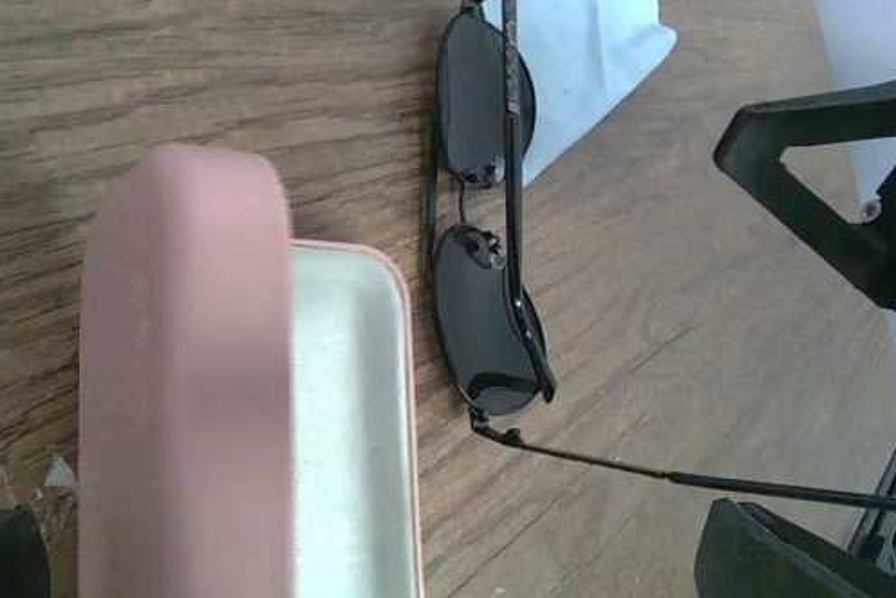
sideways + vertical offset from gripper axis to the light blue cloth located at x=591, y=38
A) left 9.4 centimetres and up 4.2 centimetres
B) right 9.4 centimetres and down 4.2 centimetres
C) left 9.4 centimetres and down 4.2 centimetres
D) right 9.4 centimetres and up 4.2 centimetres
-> D
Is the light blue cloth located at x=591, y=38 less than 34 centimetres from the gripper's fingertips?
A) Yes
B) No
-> A
